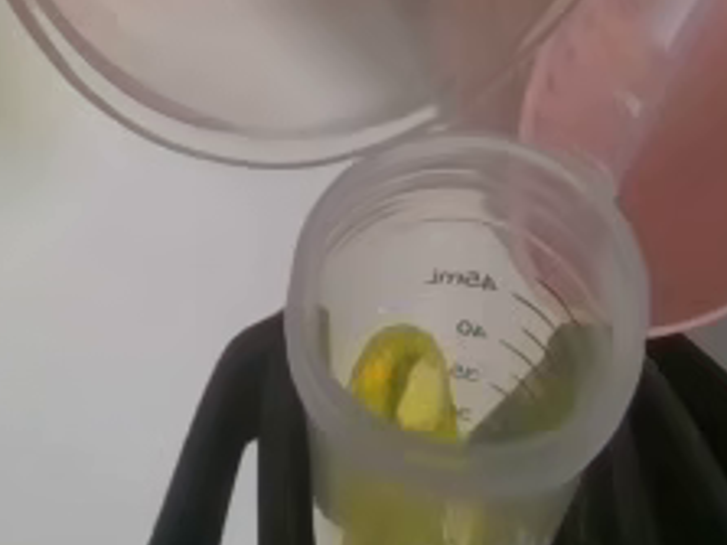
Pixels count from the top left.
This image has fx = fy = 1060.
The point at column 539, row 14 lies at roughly 0.182 meters from the camera.
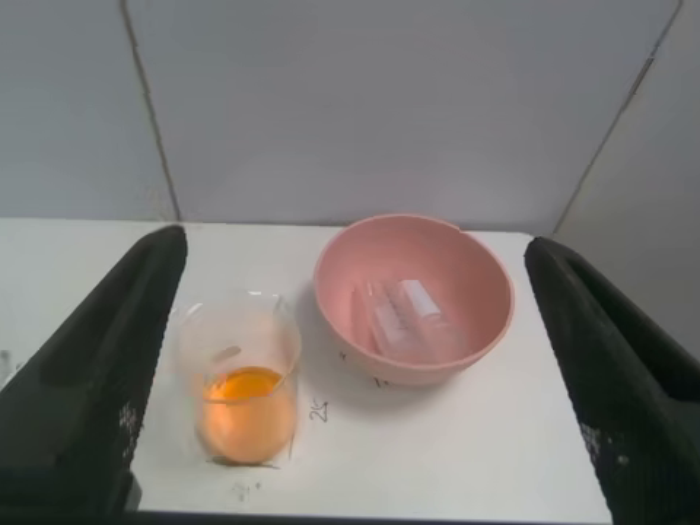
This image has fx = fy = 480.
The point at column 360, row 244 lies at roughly 0.411 meters from the camera.
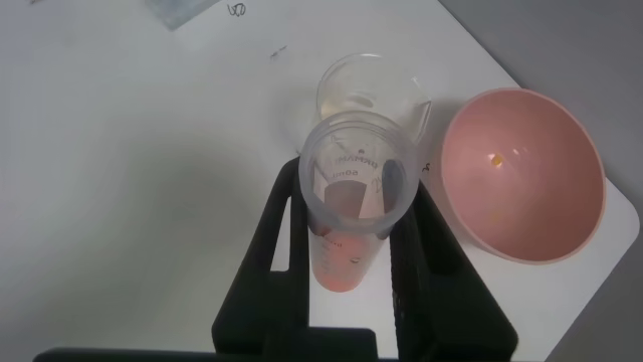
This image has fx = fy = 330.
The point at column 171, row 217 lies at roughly 0.290 meters from the camera.
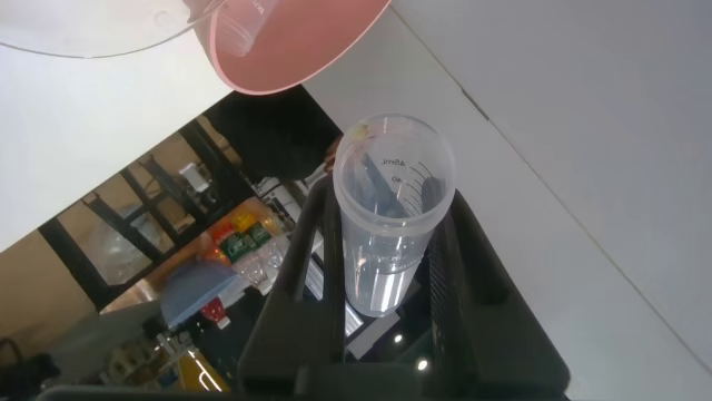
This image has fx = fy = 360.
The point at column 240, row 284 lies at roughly 0.914 meters from the camera.
